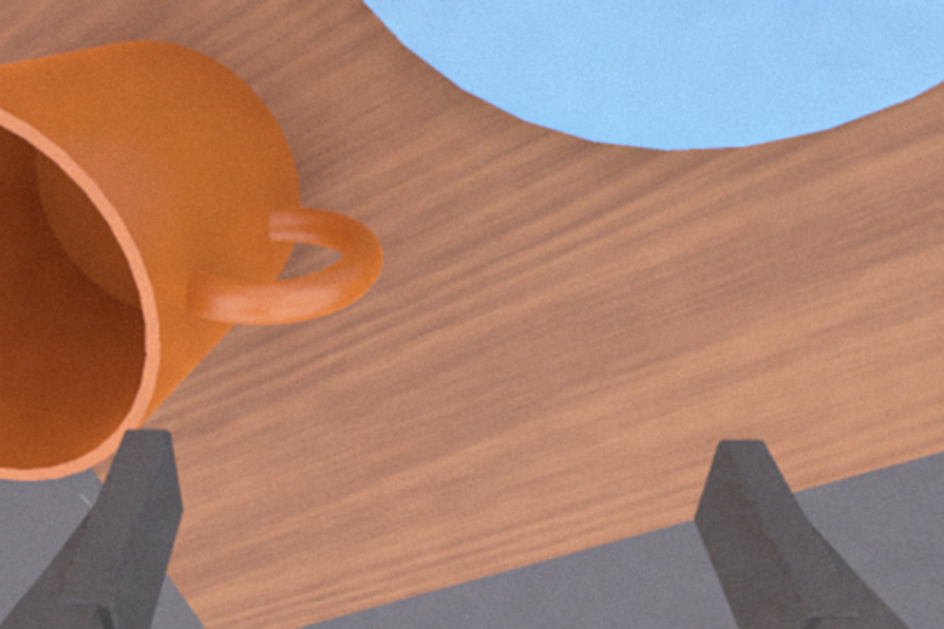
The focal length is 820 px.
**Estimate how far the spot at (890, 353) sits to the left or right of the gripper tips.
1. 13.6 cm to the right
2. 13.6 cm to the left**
1. 13.6 cm to the right

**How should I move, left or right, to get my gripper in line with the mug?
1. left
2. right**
1. left

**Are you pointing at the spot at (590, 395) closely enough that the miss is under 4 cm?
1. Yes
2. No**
2. No

